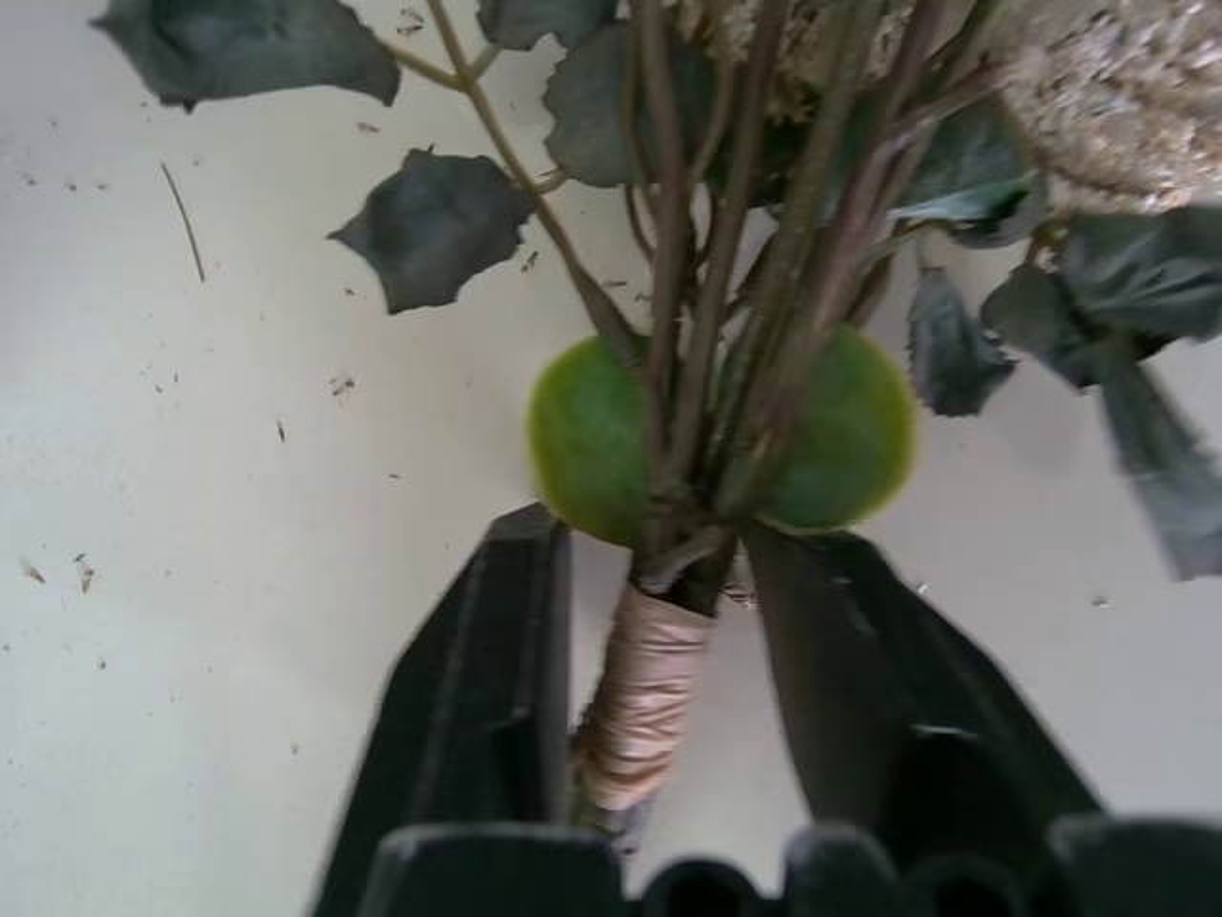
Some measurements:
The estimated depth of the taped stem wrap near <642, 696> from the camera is 9.4 cm.
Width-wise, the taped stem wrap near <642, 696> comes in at 1.2 cm.
